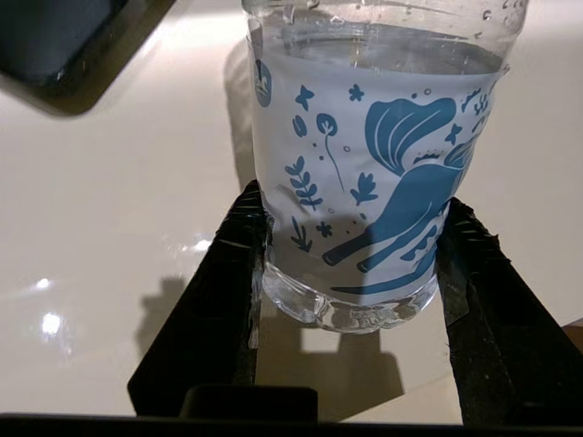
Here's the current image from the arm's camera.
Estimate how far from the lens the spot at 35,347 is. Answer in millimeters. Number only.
155
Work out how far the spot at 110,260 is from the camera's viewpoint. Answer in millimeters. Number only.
164
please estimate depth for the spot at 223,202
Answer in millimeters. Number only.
175
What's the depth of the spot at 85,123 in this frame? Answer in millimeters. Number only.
173
